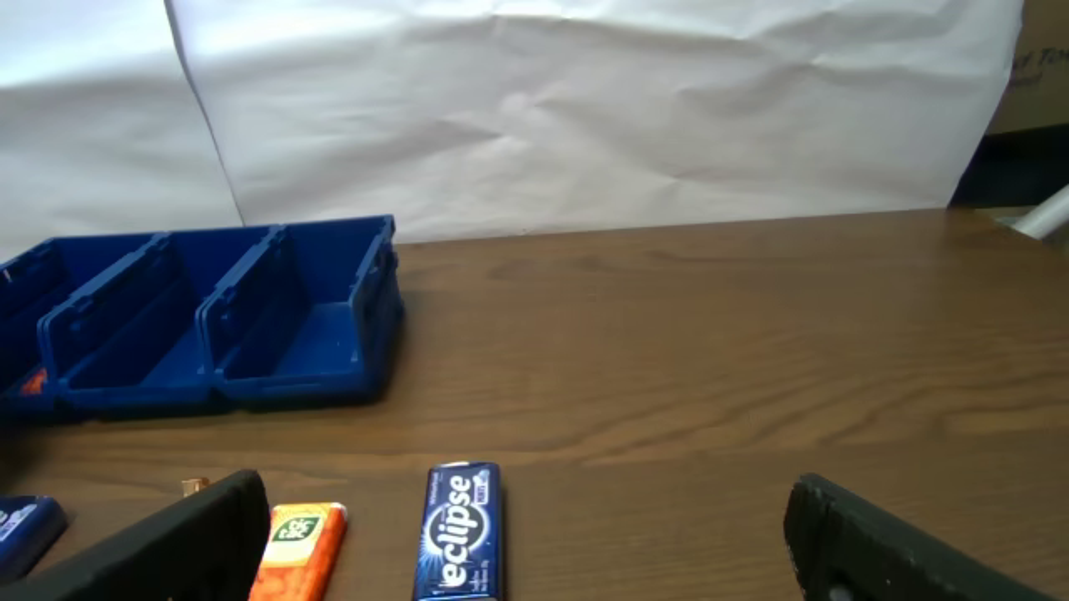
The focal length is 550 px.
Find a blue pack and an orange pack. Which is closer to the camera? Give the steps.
Blue pack: at (458, 568), depth ≈ 24.6 cm
Orange pack: at (309, 525), depth ≈ 27.8 cm
Comparison: 24.6 < 27.8
Closer: blue pack
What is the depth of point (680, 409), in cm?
36.3
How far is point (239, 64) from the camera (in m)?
0.513
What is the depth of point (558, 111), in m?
0.551
